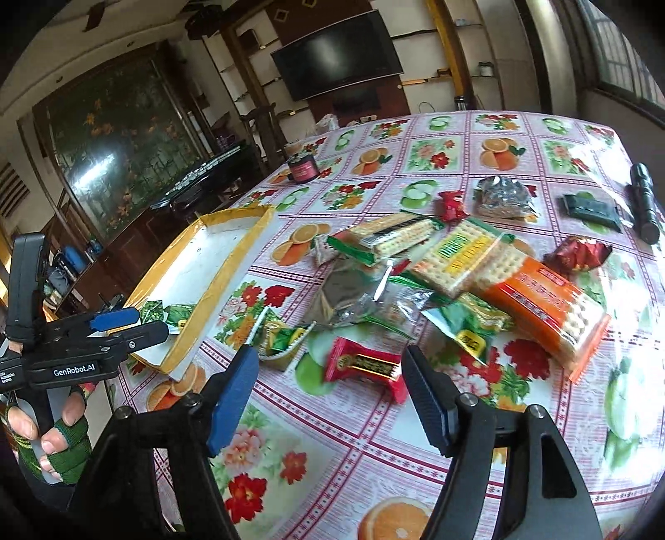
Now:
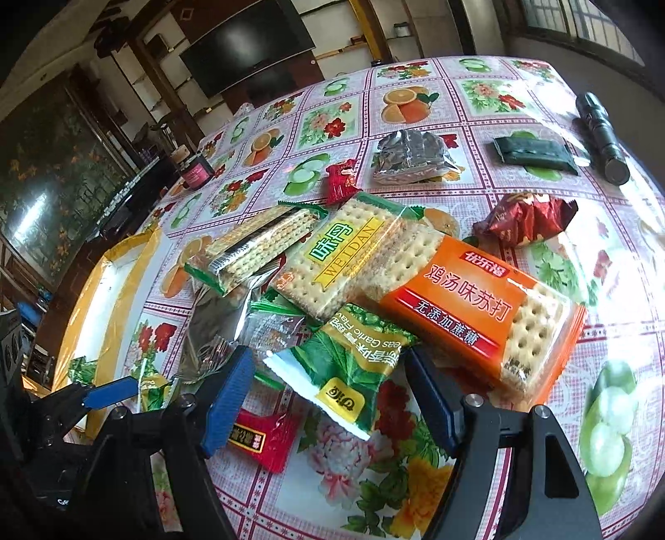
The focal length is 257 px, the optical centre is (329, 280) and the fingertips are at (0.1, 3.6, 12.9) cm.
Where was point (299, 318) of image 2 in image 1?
[428, 292]
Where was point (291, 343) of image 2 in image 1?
[424, 308]
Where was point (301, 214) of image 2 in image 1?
[426, 222]
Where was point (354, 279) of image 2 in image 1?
[471, 272]
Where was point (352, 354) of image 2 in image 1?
[473, 317]
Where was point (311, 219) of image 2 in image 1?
[431, 228]
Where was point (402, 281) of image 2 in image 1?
[502, 279]
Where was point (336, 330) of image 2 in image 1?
[466, 301]
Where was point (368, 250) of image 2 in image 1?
[480, 256]
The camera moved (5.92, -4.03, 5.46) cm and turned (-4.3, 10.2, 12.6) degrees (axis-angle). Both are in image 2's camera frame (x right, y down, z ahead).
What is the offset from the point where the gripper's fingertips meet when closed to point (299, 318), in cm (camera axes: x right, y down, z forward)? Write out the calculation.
Match in image 1: (428, 292)
Lens distortion: too large to triangulate
Depth ≈ 14.3 cm
Right of the camera = (x - centre x) · depth / focal length = (299 - 329) · 14.3 / 257 = -1.7 cm
Down from the camera = (y - centre y) · depth / focal length = (318 - 280) · 14.3 / 257 = 2.1 cm
Offset = (right, down, depth) - fingertips = (-1.7, 2.1, 14.3) - (0.1, 3.6, 12.9) = (-1.8, -1.5, 1.4) cm
Is that point where the fingertips would close? no
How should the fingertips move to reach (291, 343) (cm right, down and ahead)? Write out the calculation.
Match in image 1: (424, 308)
Lens distortion: too large to triangulate
Depth ≈ 13.6 cm
Right of the camera = (x - centre x) · depth / focal length = (291 - 329) · 13.6 / 257 = -2.0 cm
Down from the camera = (y - centre y) · depth / focal length = (343 - 280) · 13.6 / 257 = 3.3 cm
Offset = (right, down, depth) - fingertips = (-2.0, 3.3, 13.6) - (0.1, 3.6, 12.9) = (-2.1, -0.3, 0.7) cm
Is that point where the fingertips would close? maybe
